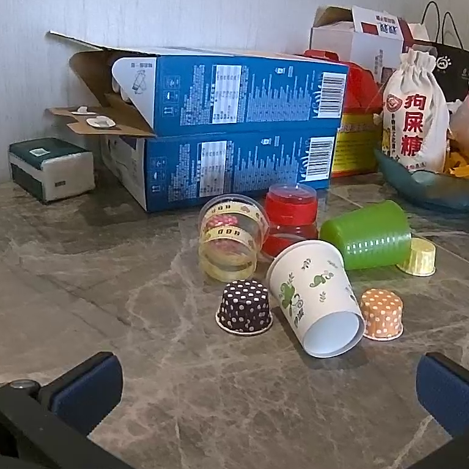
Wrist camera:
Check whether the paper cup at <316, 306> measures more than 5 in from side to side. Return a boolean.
False
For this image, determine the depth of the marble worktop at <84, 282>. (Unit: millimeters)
About 432 mm.
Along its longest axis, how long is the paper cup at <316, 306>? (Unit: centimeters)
I make the paper cup at <316, 306> about 10.1 cm.
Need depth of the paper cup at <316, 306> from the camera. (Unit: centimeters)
Around 34.7 cm.
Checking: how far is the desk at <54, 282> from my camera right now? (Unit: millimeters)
Somewhere near 426 mm.
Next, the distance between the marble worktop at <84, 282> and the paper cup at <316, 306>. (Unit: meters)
Roughly 0.236 m.
